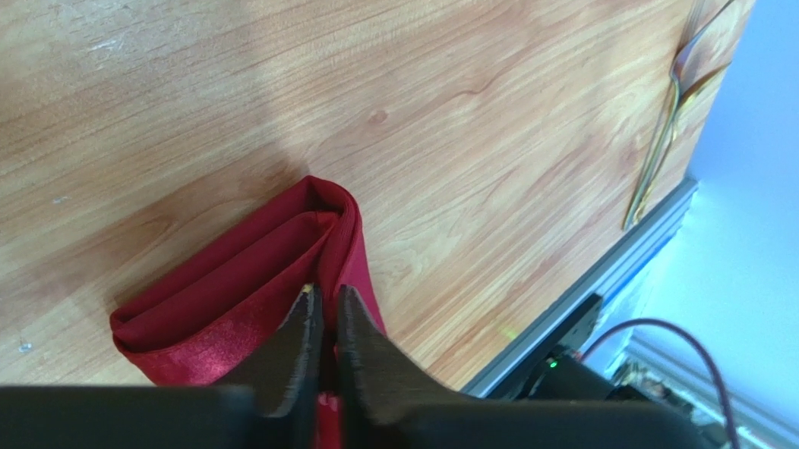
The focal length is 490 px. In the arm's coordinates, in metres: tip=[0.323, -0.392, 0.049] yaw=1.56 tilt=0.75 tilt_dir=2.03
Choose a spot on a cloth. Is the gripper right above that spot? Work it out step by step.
Cloth: pixel (209, 312)
Where the gripper would land: (301, 274)
Offset right in the picture ≈ -0.030 m
Offset up in the picture ≈ -0.005 m
Picture right, in the arm's axes = (cos(yaw), sin(yaw)) = (cos(1.56), sin(1.56)) = (0.011, 1.000)
Picture up, in the arm's axes = (-sin(yaw), cos(yaw)) = (-1.000, 0.011)
Move = offset right · picture right + offset up · picture up = -0.030 · (0.011, 1.000) + (-0.005) · (-1.000, 0.011) = (0.005, -0.030) m
Goal = tip + move = (0.323, -0.392) + (0.005, -0.030) = (0.328, -0.422) m
Length of the move = √(0.005² + (-0.030)²) = 0.030 m
Lined up (within 0.02 m)? 0.030 ≥ 0.02, so no
